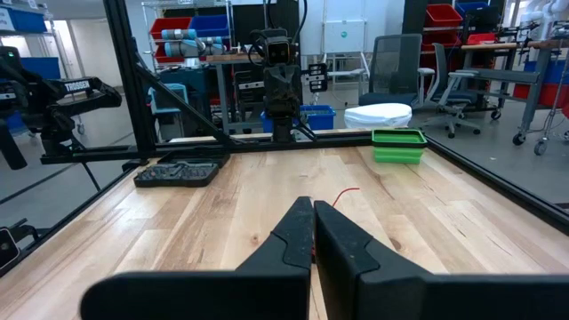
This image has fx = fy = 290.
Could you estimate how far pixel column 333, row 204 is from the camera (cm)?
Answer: 47.8 centimeters
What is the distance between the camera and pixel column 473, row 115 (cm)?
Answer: 395.1 centimeters
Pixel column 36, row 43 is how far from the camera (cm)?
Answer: 362.0 centimeters
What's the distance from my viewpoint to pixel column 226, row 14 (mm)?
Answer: 4032 millimeters
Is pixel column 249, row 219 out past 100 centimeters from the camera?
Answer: no
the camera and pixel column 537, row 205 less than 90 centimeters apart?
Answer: yes
